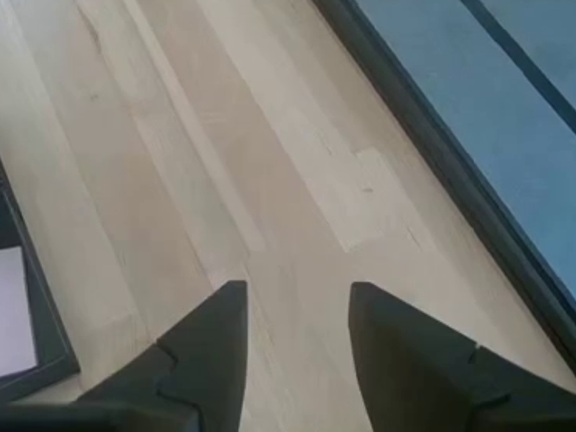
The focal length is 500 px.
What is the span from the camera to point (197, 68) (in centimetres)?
37.9

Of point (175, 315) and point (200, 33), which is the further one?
point (200, 33)

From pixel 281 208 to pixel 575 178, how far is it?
140.4 centimetres

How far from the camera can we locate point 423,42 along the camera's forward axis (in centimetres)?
160.2

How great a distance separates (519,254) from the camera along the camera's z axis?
1.117ft

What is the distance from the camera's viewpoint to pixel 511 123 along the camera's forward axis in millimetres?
1527

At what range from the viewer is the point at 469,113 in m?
1.510

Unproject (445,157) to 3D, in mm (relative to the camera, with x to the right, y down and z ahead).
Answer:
(110, -41, 368)

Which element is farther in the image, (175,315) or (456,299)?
(456,299)

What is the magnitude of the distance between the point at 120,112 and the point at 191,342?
0.307 meters

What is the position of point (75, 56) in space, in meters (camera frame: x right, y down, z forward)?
(-0.156, -0.117, 0.363)

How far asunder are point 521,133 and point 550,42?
1.386 ft

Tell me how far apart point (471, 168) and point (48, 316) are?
28.9 centimetres

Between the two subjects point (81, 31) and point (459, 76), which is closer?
point (81, 31)

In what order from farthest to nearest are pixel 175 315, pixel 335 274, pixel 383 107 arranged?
pixel 383 107
pixel 335 274
pixel 175 315

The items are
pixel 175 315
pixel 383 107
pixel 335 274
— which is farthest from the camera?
pixel 383 107

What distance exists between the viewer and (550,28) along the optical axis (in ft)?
5.735

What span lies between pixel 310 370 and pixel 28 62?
0.948 feet

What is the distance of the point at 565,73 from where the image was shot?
1.666 meters

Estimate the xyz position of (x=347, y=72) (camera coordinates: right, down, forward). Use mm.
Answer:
(46, -113, 405)

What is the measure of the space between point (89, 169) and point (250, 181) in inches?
4.20

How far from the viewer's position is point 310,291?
31.8cm

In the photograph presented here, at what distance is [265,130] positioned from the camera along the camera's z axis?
1.200 feet
